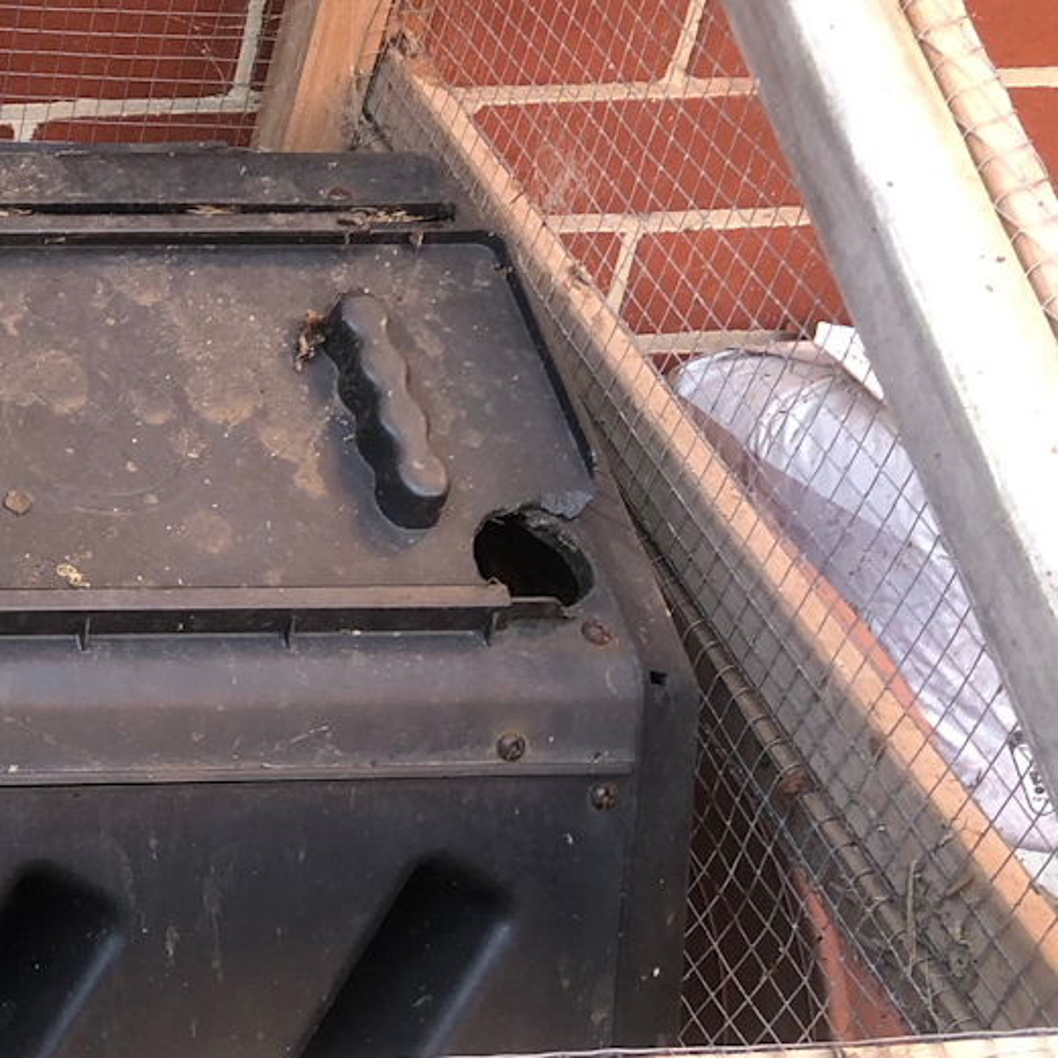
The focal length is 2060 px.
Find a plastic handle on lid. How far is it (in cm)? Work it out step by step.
Location: (385, 414)
Edge pixels: (346, 296), (426, 527)
Apparent size = √((426 - 346)² + (527 - 296)²) = 244 px
Physical size ≈ 13.4 cm
Depth = focal length · physical size / apparent size = 2060 · 13.4 / 244 = 113.1 cm
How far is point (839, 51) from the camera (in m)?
0.912
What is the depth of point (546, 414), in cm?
116.7
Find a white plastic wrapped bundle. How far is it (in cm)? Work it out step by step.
Location: (875, 554)
Edge pixels: (741, 350), (1054, 847)
Apparent size = √((1054 - 741)² + (847 - 350)²) = 587 px
Physical size ≈ 42.0 cm
Depth = focal length · physical size / apparent size = 2060 · 42.0 / 587 = 147.4 cm
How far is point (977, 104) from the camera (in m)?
0.911
